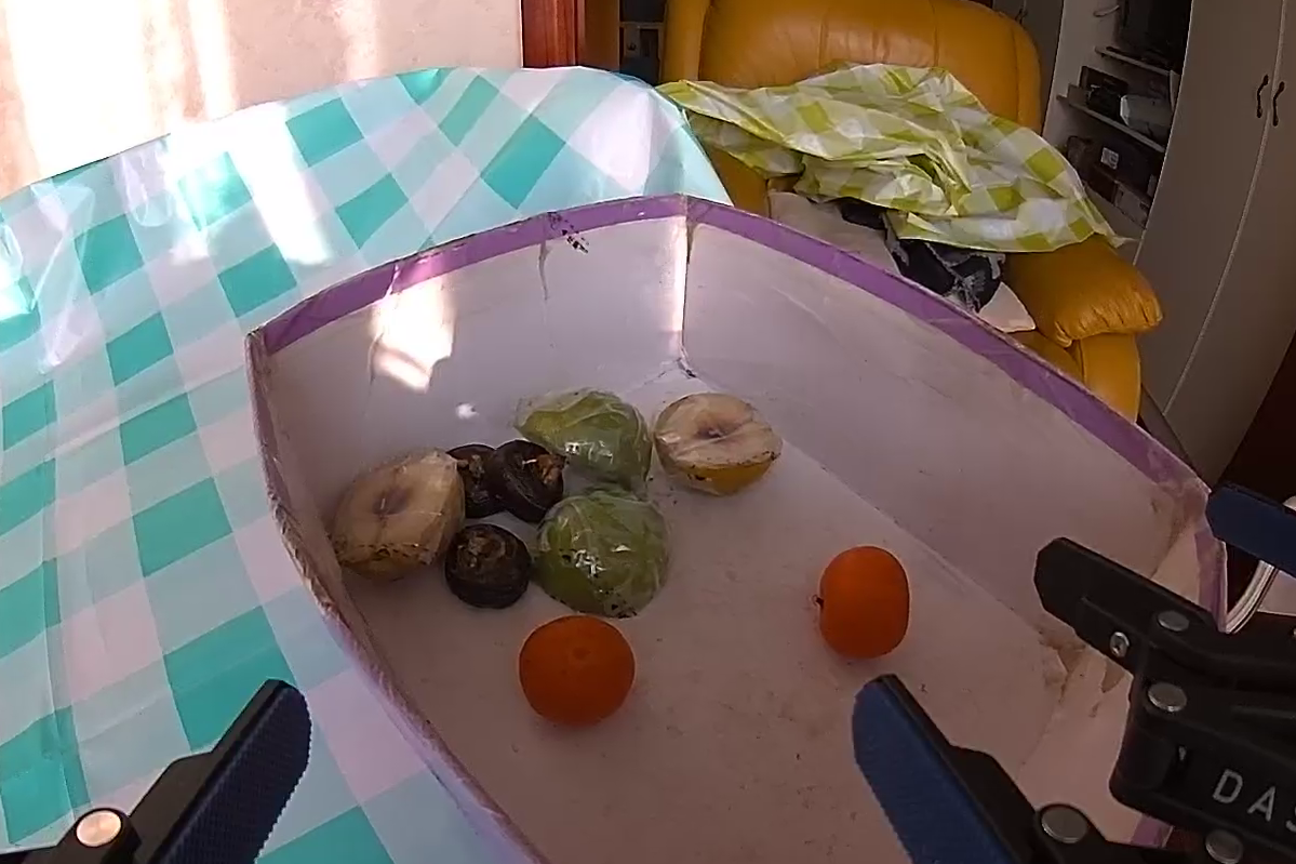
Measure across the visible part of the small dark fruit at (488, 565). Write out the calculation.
Real span ≈ 3.5 cm
Opposite edges: (472, 606), (503, 529)
Span in pixels = √((503 − 472)² + (606 − 529)²) = 83 px
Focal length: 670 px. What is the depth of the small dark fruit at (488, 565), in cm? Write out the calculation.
Depth = focal length × real span / span in pixels = 670 × 3.5 / 83 = 28.3 cm
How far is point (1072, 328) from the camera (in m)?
0.769
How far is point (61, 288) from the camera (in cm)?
41.9
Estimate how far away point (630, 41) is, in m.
3.218
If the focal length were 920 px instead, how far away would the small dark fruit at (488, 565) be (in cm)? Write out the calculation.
Depth = focal length × real span / span in pixels = 920 × 3.5 / 83 = 38.8 cm
